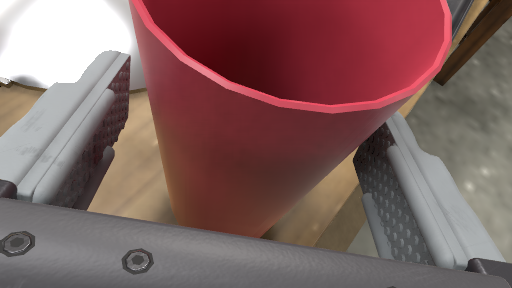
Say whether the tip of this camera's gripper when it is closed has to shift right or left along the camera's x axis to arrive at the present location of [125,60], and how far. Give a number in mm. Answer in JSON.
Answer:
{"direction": "left", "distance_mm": 44}

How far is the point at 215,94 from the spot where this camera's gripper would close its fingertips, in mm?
74

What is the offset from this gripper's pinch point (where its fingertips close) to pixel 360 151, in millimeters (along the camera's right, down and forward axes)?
(45, 16, 5)

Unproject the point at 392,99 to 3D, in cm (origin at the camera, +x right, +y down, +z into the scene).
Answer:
(2.9, -0.9, 8.1)

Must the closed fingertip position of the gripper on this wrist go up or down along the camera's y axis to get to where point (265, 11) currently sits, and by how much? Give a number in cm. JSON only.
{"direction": "up", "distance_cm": 4.0}

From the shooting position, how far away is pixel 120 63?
13.1 centimetres

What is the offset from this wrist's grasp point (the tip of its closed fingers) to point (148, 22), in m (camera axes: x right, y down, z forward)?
(-0.020, -0.012, -0.074)

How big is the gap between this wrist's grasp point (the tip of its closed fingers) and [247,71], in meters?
0.035

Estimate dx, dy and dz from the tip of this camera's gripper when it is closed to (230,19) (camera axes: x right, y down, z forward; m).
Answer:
(-0.008, -0.037, 0.001)

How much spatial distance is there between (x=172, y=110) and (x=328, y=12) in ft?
0.257

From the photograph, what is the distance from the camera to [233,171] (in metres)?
0.109

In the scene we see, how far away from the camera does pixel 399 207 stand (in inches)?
4.73

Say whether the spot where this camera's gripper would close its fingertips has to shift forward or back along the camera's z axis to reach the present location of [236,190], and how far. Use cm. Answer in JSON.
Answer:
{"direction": "back", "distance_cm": 3.1}

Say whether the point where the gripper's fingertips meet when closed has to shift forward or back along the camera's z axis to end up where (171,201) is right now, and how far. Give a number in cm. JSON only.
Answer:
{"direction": "forward", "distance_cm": 3.9}

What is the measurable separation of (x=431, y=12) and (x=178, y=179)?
0.099 m

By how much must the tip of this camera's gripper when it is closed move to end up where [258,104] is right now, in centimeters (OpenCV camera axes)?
(0.2, 0.5, -7.6)

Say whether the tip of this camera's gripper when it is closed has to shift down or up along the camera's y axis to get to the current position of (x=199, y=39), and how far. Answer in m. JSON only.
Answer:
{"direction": "up", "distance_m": 0.029}

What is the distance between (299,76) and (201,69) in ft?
0.337

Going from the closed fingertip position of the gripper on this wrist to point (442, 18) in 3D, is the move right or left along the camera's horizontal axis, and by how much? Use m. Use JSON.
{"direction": "right", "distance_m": 0.051}

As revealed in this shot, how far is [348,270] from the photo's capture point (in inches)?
2.65
